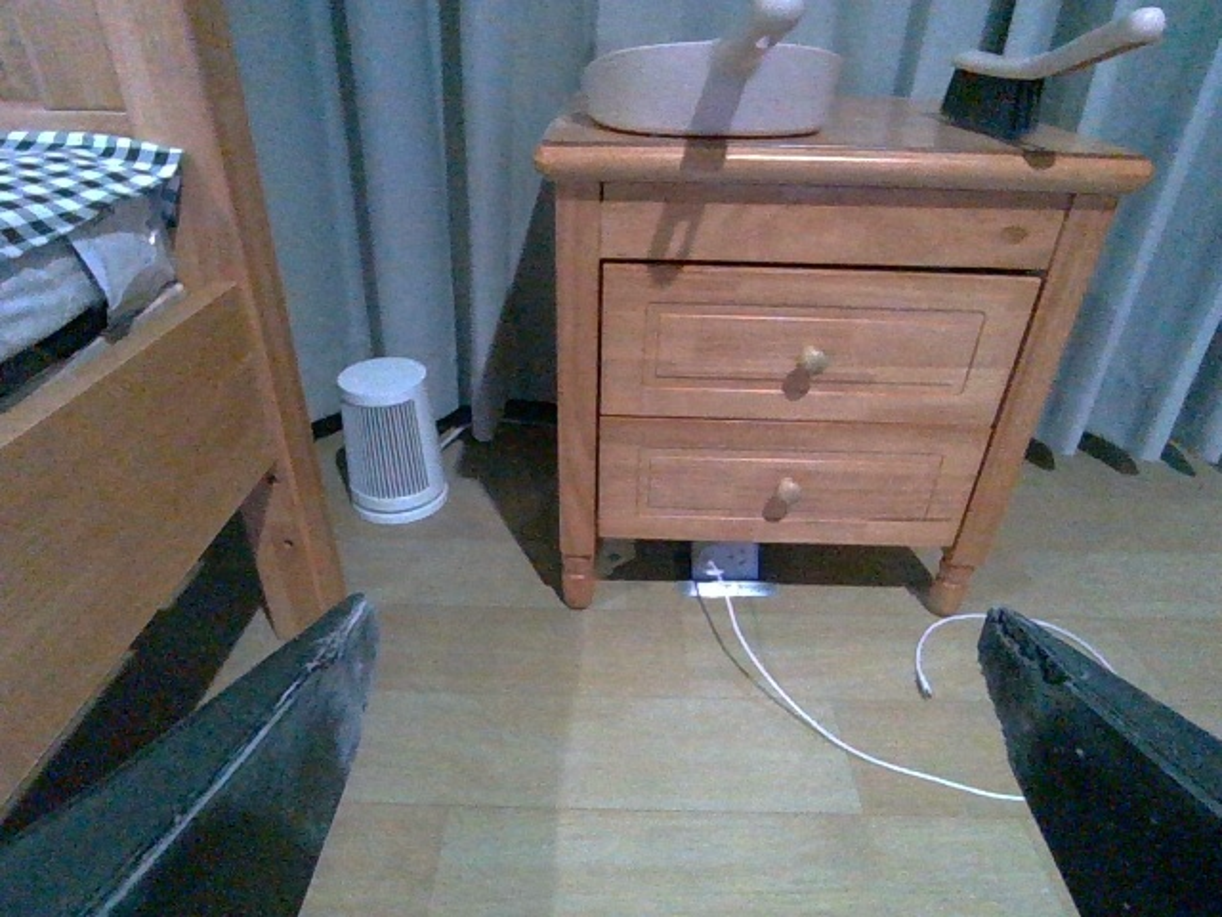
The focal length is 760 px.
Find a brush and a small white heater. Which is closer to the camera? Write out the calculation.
Brush: at (1043, 69), depth ≈ 58.7 cm
Small white heater: at (394, 440), depth ≈ 92.5 cm
Compare the depths: 58.7 < 92.5
Answer: brush
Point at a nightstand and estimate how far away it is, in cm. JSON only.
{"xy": [823, 363], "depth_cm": 68.2}
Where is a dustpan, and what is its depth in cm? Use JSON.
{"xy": [713, 85], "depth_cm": 57.9}
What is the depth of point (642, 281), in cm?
65.9
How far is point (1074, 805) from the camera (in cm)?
8.1
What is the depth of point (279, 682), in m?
0.08
